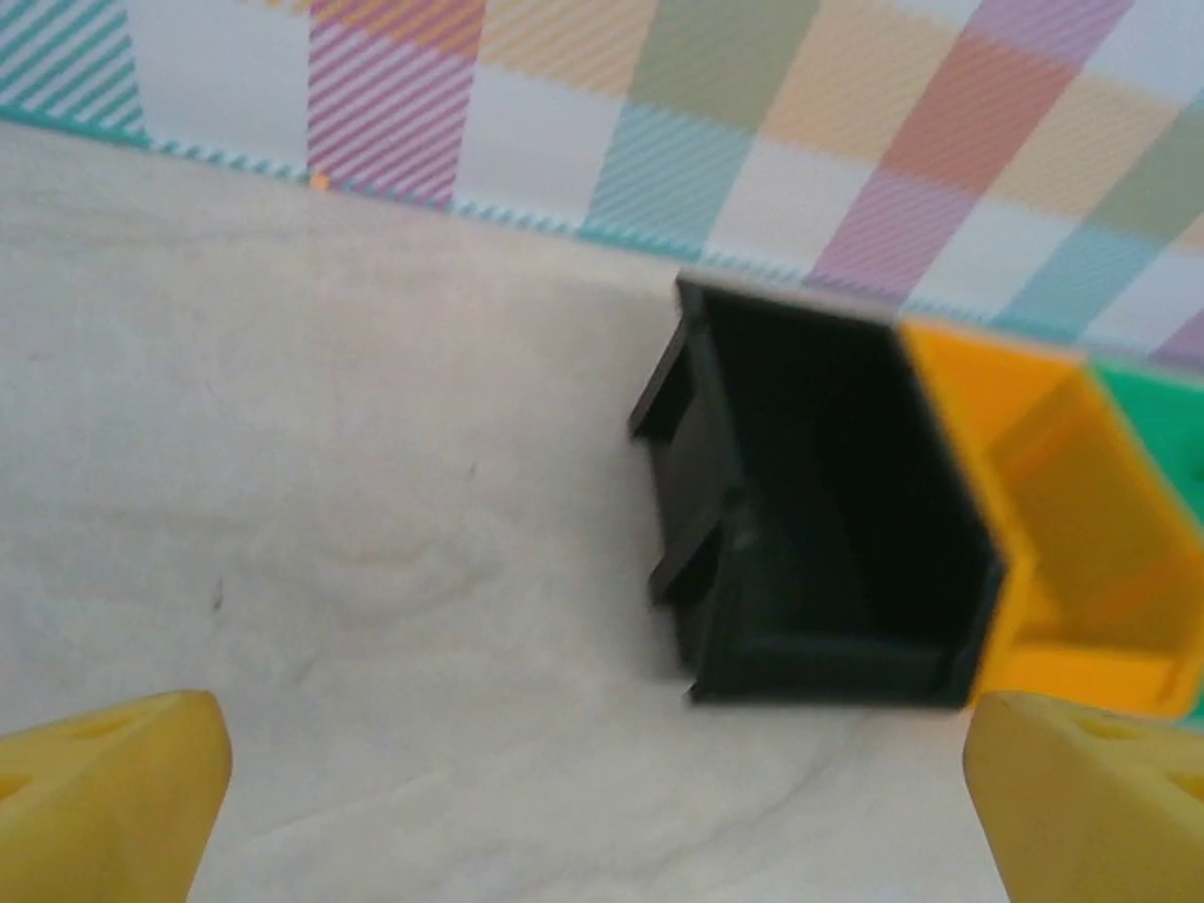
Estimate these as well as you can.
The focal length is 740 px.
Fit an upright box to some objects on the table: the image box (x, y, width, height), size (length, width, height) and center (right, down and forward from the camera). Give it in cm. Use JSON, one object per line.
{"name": "black plastic bin", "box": [630, 278, 375, 427], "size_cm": [17.2, 12.0, 7.9], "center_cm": [8.2, 2.2, 32.5]}

